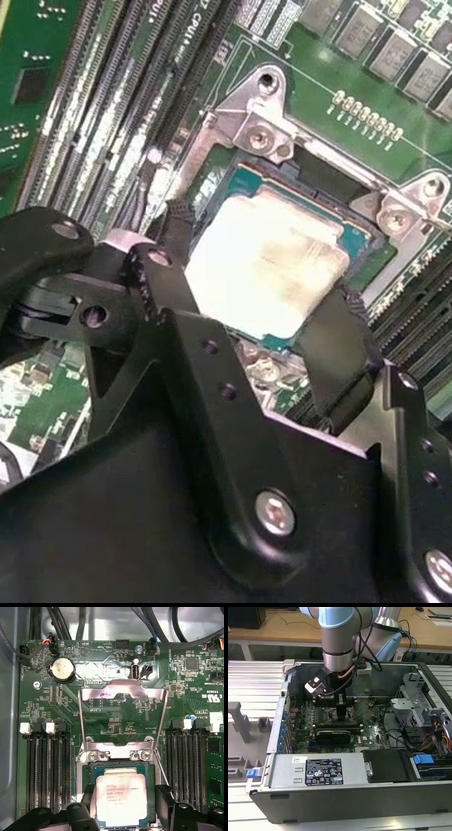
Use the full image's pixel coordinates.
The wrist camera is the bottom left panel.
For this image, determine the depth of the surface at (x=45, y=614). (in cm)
Approx. 19.4 cm
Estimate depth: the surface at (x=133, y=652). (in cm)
Approx. 17.8 cm
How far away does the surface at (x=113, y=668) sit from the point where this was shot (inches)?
Approx. 6.9 in
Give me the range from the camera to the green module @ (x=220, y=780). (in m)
Approx. 0.147 m
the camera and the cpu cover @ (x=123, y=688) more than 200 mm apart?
No
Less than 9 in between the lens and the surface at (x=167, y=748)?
Yes
